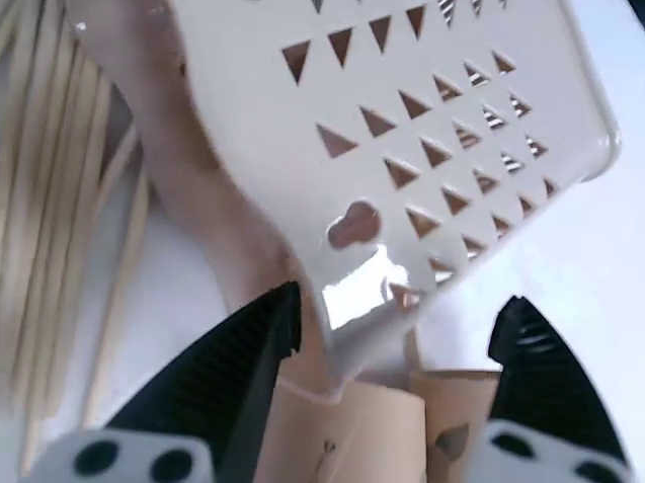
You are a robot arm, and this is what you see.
Q: How much distance separates the camera from the cup near x=352, y=434 in centimeters? No need to be exact.
A: 14 cm
Q: Can you measure the cup near x=352, y=434 to point x=337, y=71 in centimeters? No need to be exact.
A: 11 cm
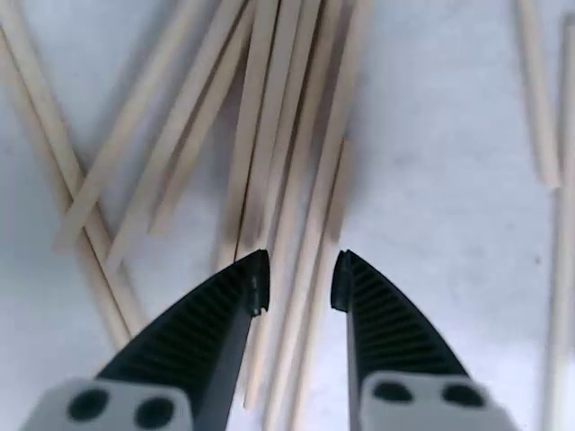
Q: How much distance separates the camera from the loose chopsticks near x=289, y=105 in centimeters? No need to be exact.
A: 12 cm
Q: Can you measure point x=110, y=187 to the loose chopsticks near x=289, y=105 in centimeters? No need to be exact.
A: 6 cm
